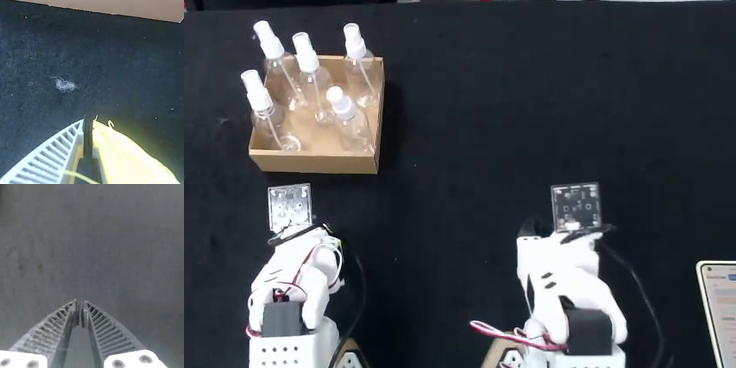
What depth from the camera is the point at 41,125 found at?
0.173 m

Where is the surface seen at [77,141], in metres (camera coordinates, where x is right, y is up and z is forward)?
(-0.007, -0.024, 0.116)

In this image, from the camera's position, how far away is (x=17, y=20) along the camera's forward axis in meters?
0.195

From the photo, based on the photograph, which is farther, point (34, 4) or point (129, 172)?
point (34, 4)

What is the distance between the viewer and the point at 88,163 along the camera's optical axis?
14.4cm

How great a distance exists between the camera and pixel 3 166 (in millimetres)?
164

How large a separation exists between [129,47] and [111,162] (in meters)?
0.111

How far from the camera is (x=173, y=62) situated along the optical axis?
7.13 inches

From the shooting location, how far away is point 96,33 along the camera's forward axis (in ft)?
0.623

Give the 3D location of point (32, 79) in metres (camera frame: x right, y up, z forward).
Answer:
(-0.045, 0.010, 0.182)

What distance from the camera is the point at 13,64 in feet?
0.609

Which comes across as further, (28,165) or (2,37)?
(2,37)

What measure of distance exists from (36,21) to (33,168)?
0.135 metres

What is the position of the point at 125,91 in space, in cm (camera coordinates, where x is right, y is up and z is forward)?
(2.6, 0.0, 17.7)

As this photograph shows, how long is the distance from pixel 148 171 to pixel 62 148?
0.039 meters

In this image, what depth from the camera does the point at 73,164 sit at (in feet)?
0.345

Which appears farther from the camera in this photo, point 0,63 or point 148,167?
point 0,63

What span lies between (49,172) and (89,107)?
8.7cm

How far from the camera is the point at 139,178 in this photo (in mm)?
89

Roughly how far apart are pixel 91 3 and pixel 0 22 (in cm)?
7.5

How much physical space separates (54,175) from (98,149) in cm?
2.8
